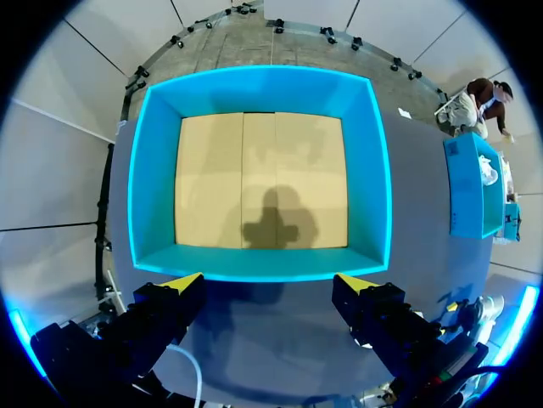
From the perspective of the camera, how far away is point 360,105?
0.804 ft

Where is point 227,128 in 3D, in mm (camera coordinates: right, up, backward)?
(-87, 164, -338)

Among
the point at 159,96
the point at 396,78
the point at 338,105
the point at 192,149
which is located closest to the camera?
the point at 159,96

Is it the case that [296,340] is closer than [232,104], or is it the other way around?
[232,104]

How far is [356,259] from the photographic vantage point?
249mm

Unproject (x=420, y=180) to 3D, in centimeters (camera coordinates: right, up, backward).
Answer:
(39.7, 7.3, -34.7)

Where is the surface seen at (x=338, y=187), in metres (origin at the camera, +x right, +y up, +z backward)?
(0.139, 0.042, -0.342)

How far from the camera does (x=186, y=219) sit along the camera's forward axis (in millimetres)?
339

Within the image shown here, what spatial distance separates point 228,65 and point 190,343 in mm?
1764

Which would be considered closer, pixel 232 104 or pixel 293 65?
pixel 232 104

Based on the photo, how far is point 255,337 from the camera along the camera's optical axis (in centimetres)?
34.4

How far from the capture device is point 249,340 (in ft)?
1.129

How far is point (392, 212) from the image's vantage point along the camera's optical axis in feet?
1.136

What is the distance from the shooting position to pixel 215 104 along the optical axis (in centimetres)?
30.3

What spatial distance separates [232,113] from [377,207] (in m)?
0.328

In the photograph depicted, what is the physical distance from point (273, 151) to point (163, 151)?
0.708 ft

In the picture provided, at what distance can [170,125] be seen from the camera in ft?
0.970

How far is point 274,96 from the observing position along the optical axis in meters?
0.282

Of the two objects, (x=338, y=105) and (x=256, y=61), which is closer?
(x=338, y=105)

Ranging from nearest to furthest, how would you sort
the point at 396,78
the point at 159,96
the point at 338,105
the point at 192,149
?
the point at 159,96 → the point at 338,105 → the point at 192,149 → the point at 396,78

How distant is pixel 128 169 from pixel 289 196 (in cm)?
40.2

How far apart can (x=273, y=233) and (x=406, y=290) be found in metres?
0.407
